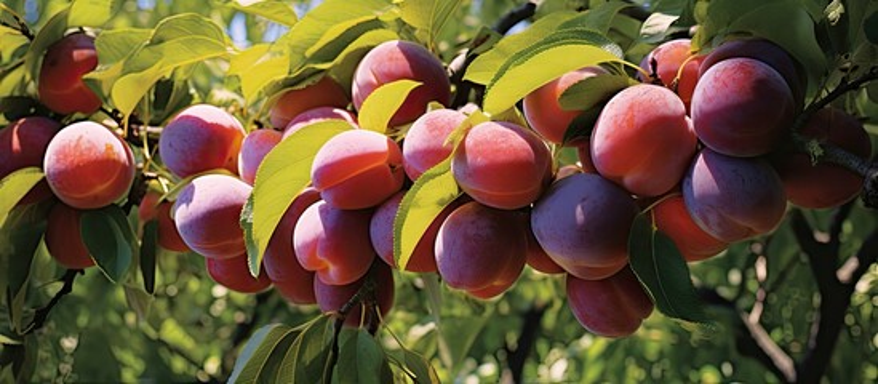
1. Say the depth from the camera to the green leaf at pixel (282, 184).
approx. 76.9 cm
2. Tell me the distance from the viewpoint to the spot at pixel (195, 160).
approx. 86.0 cm
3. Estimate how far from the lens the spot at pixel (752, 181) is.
approx. 67.2 cm
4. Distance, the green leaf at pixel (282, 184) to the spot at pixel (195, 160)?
approx. 10.9 cm
